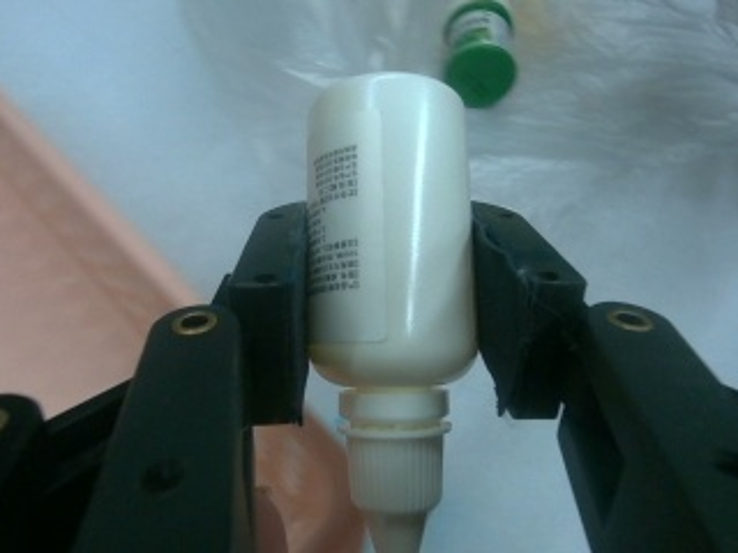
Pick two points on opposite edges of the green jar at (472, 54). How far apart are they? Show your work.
True size: about 3.4 cm
Edge pixels: (446, 54), (510, 54)
Size in the image = 510 - 446 = 64 px
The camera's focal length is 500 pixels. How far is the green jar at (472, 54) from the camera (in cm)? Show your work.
Depth = focal length * true size / size in the image = 500 * 3.4 / 64 = 26.6 cm
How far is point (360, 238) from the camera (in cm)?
7.7
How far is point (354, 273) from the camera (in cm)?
7.7
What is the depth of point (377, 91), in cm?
8.2
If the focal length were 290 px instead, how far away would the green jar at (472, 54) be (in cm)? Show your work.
Depth = focal length * true size / size in the image = 290 * 3.4 / 64 = 15.4 cm
